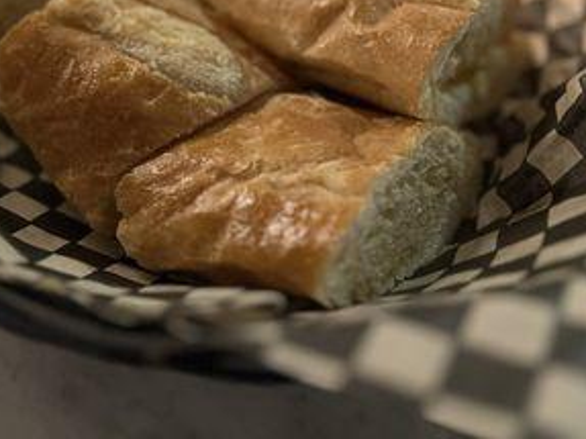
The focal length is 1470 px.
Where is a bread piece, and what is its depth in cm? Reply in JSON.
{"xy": [301, 201], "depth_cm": 36.0}
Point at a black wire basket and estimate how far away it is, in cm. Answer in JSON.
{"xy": [76, 327], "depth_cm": 33.2}
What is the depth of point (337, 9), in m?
0.42
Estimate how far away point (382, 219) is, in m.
0.37
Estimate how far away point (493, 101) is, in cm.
43.7
